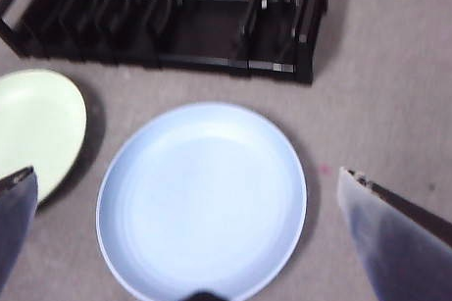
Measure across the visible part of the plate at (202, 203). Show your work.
Physical size ≈ 19.7 cm
Edge pixels: (97, 215), (305, 195)
Apparent size = √((305 − 97)² + (215 − 195)²) = 209 px
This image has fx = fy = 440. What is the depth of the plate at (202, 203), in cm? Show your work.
Distance from the camera = focal length × physical size / apparent size = 440 × 19.7 / 209 = 41.5 cm
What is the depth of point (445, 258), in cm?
9.0
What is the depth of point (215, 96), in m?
0.499
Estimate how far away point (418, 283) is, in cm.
9.8
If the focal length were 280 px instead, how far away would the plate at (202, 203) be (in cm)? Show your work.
Distance from the camera = focal length × physical size / apparent size = 280 × 19.7 / 209 = 26.4 cm
